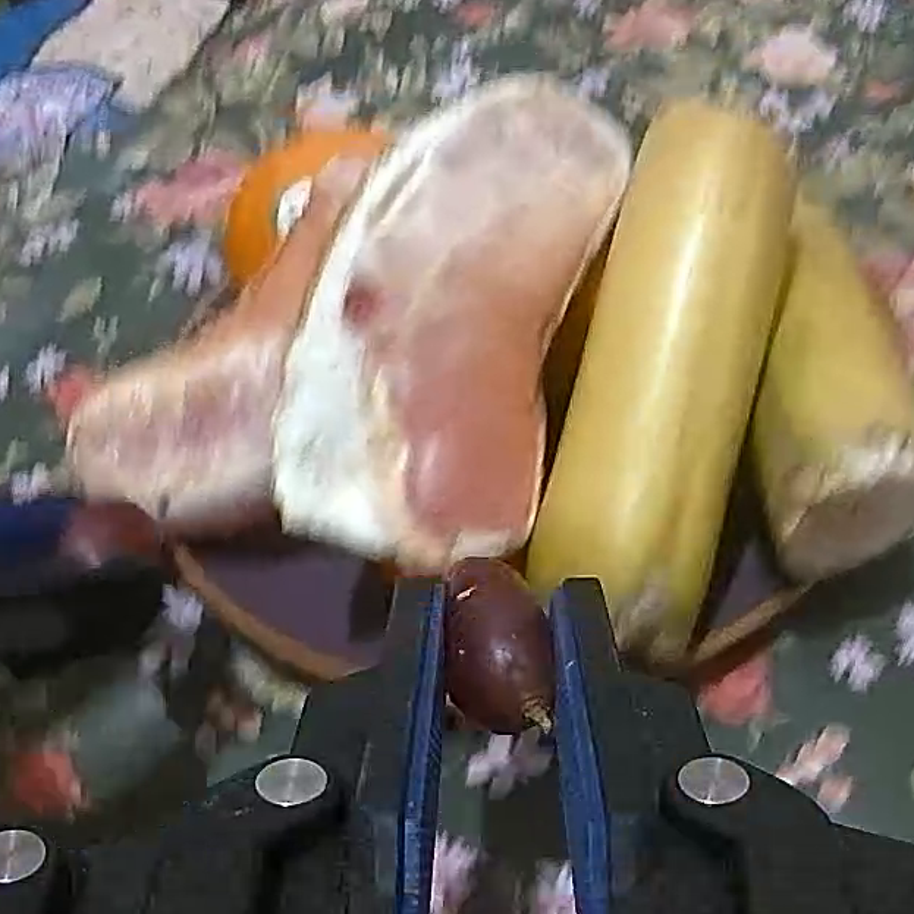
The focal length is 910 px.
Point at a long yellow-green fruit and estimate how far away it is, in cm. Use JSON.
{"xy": [696, 267], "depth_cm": 16.4}
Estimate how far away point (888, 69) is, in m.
0.350
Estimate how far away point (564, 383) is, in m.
0.185
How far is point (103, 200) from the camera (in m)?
0.339
